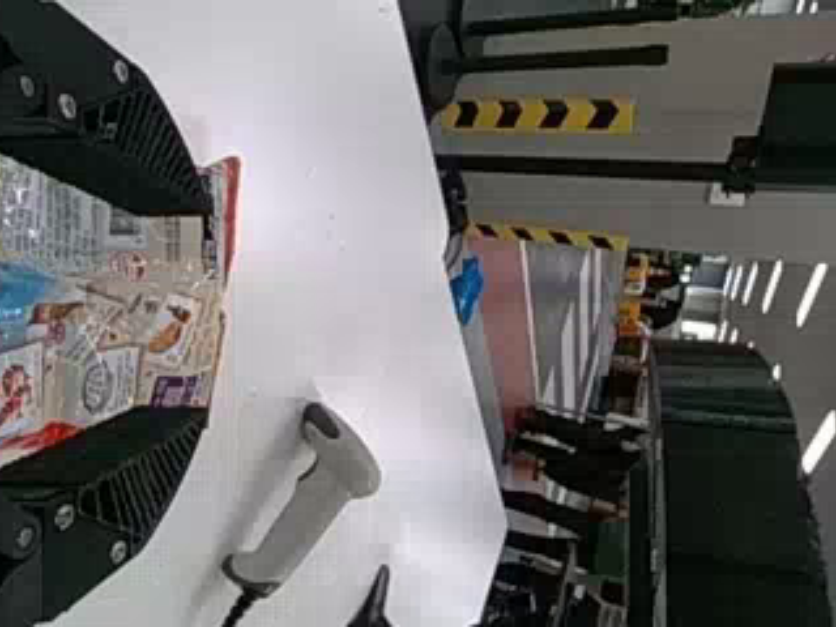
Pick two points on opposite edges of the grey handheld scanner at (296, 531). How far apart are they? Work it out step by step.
Physical size ≈ 14.7 cm
Endpoints: (263, 595), (351, 429)
Size in pixels = sqrt((351 - 263)^2 + (595 - 429)^2) = 188 px
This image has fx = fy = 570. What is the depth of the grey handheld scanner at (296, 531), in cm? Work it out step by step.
Depth = focal length * physical size / size in pixels = 570 * 14.7 / 188 = 44.6 cm
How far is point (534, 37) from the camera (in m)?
2.775
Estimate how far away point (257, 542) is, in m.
0.492
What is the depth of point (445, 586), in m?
1.193
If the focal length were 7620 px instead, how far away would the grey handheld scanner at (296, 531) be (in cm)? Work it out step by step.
Depth = focal length * physical size / size in pixels = 7620 * 14.7 / 188 = 595.8 cm
